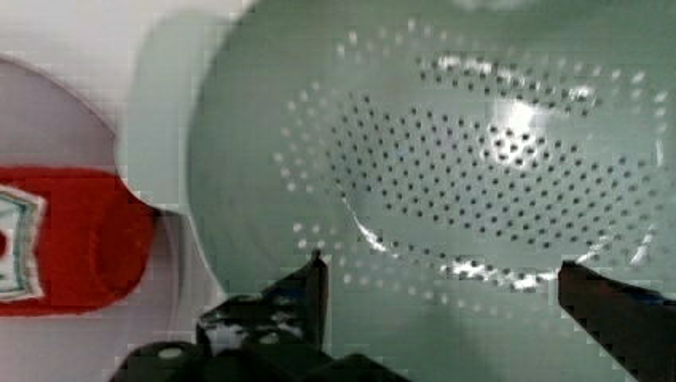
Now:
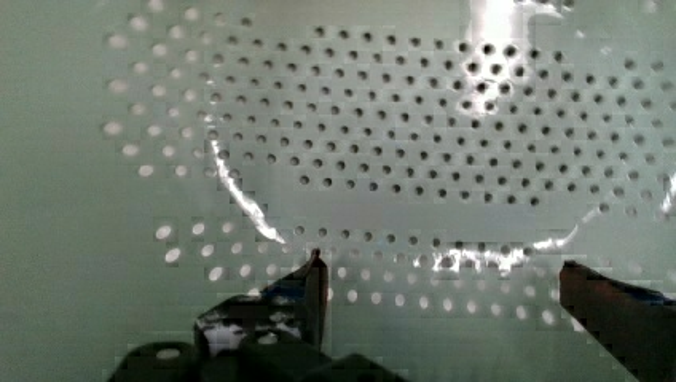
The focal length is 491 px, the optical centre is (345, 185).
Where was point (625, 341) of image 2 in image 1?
on the gripper
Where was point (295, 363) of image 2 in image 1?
on the gripper
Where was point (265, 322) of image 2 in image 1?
on the gripper
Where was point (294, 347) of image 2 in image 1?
on the gripper
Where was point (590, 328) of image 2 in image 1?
on the gripper
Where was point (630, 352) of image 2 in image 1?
on the gripper
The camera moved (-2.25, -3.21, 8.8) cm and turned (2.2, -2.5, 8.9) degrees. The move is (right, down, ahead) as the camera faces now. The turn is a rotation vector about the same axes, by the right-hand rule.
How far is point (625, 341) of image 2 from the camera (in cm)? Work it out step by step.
Match in image 1: it moves with the camera, so can't triangulate
Estimated depth ≈ 13.5 cm
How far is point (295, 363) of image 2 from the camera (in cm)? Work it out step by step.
Match in image 1: it moves with the camera, so can't triangulate
Estimated depth ≈ 9.4 cm
